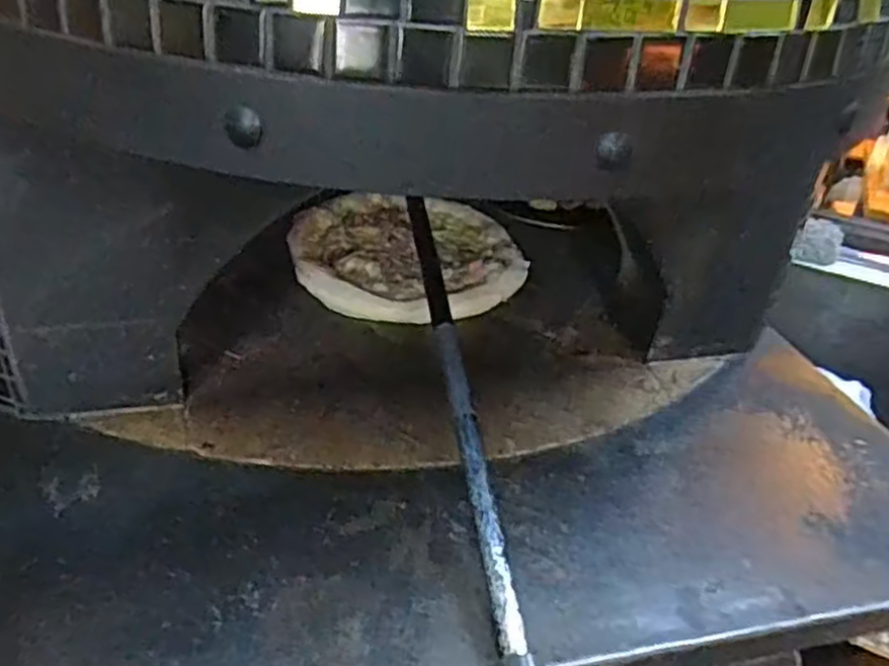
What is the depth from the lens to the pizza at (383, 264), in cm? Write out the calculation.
Edge pixels: (287, 244), (530, 264)
Real size across the view: about 29.4 cm
Size in the image = sqrt((530 - 287)^2 + (264 - 244)^2) = 244 px
Focal length: about 750 px
Depth = focal length * real size / size in the image = 750 * 29.4 / 244 = 90.4 cm
